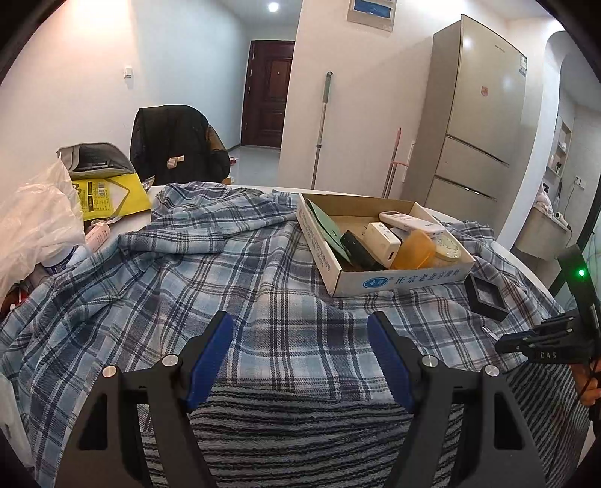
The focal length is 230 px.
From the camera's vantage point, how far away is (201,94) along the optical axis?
7.002ft

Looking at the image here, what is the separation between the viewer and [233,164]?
2980mm

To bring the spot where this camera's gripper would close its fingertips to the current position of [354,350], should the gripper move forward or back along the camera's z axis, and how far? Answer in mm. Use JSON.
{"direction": "forward", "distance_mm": 63}

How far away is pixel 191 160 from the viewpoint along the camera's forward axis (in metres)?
1.156

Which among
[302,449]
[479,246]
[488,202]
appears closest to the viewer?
[302,449]

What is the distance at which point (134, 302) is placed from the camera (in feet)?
0.622

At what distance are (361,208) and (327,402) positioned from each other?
1.064 feet

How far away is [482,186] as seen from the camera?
3.341 ft

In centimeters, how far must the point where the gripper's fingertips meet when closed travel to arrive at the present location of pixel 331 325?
8.4

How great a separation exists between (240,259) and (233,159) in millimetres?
3195

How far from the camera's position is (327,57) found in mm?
1117

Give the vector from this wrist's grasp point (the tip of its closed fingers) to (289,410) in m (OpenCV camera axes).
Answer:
(-0.007, 0.070, -0.002)

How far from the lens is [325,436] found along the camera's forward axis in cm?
11.1

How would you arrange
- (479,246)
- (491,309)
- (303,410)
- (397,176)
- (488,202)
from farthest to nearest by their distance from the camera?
1. (397,176)
2. (488,202)
3. (479,246)
4. (491,309)
5. (303,410)

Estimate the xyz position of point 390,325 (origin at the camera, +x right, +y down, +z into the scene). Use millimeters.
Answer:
(41, 33, 96)

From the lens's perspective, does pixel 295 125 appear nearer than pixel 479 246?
No

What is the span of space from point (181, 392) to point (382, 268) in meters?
0.255

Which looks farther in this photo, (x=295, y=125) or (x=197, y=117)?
(x=295, y=125)

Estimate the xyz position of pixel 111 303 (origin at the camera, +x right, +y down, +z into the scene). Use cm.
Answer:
(-20.0, 5.3, 17.9)

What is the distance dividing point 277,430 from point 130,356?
13.8cm

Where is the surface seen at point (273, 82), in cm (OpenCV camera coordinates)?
(-47.4, -300.0, 321.9)

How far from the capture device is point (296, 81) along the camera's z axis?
1242mm

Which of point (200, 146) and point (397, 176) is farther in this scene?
point (397, 176)

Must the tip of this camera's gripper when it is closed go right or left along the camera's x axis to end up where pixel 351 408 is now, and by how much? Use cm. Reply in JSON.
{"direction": "right", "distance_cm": 3.6}

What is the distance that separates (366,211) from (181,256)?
30.9cm

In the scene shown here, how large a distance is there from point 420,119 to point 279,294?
1.677 metres

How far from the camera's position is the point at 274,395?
5.39 inches
